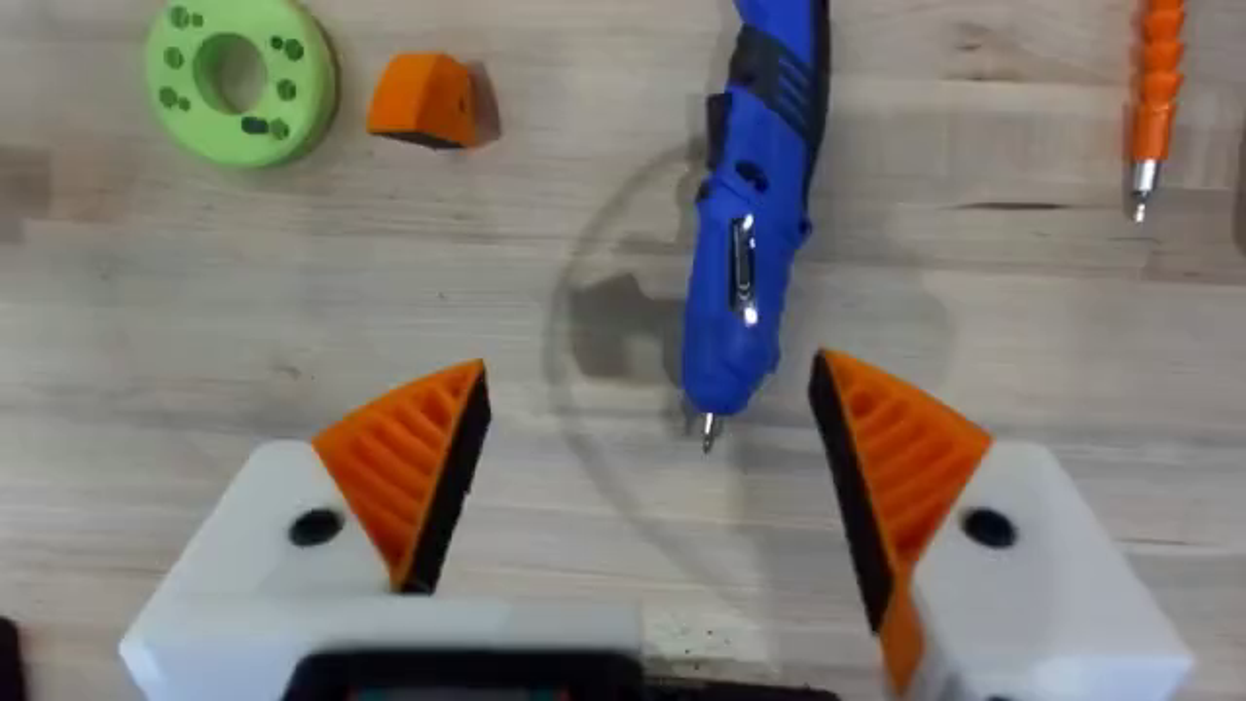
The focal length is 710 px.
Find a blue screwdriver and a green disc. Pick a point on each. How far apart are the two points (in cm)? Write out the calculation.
Blue screwdriver: pixel (768, 113), depth: about 31.6 cm
Green disc: pixel (265, 135), depth: about 35.0 cm
Difference in the image plane: about 24.0 cm
Depth difference = 35.0 - 31.6 = 3.4 cm
Straight-line distance = sqrt(difference in the image plane^2 + depth difference^2) = sqrt(24.0^2 + 3.4^2) = 24.2 cm
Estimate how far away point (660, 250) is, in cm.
36.8
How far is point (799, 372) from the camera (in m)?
0.375
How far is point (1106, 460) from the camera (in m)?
0.374
